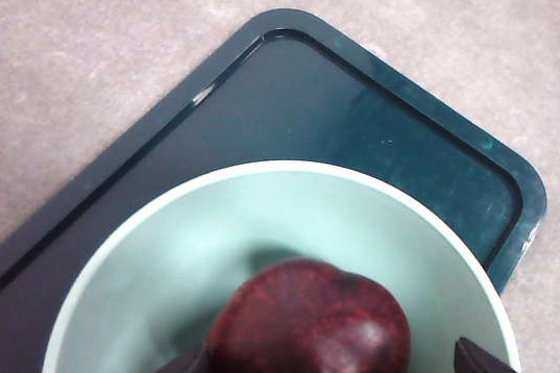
Measure the gap from the fingertips to the bowl @ (146, 296).
That's about 2.5 in.
How far is the red apple @ (309, 343) displaced sideways from the gripper fingers?
Something like 0.3 in left.
How far is the red apple @ (309, 343) from where the picture was taken?
4.6 in from the camera.
